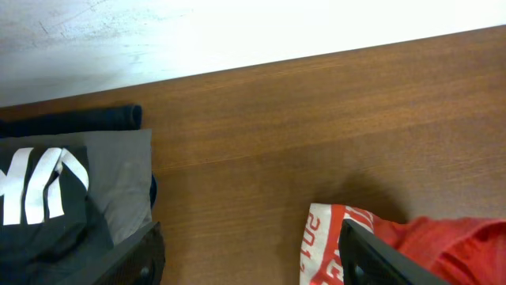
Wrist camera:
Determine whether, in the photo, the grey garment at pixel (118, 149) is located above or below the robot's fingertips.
above
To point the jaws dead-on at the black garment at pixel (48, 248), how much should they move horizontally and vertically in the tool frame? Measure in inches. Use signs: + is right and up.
-8.3, -5.5
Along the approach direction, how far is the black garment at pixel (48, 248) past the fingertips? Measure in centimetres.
11.5
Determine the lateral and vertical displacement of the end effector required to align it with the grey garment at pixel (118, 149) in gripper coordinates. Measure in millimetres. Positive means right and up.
-166, -73
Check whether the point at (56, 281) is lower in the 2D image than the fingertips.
yes
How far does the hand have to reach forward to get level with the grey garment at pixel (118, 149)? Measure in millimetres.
208
